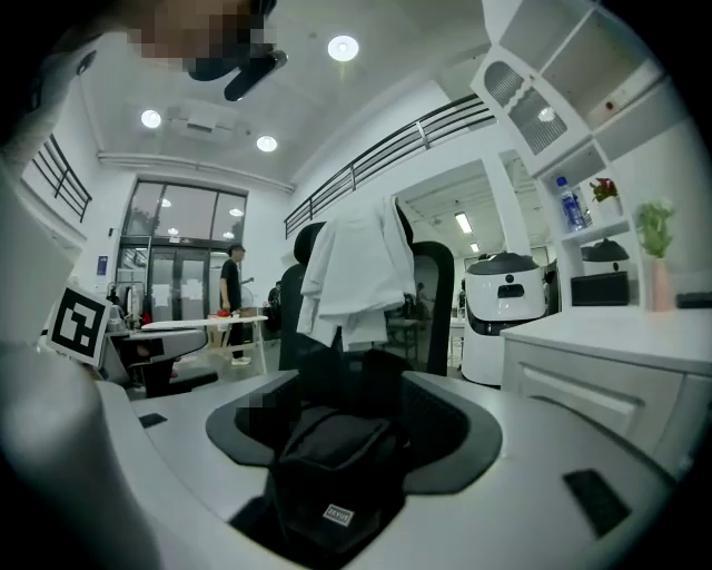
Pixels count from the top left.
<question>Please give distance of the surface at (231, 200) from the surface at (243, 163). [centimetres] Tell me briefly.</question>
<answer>distance from the surface at (231, 200) to the surface at (243, 163) is roughly 111.7 cm</answer>
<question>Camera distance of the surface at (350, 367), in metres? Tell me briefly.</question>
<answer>In this image, the depth of the surface at (350, 367) is roughly 0.376 m.</answer>
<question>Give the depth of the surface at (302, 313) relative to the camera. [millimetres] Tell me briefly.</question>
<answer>The z-distance from the camera to the surface at (302, 313) is 436 mm.</answer>
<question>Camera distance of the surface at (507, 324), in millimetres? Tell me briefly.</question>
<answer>The surface at (507, 324) is at a depth of 791 mm.</answer>
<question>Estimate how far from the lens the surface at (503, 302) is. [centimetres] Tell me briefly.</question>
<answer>The estimated depth of the surface at (503, 302) from the camera is 82.5 cm.</answer>
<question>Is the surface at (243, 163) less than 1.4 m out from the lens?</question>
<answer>No.</answer>
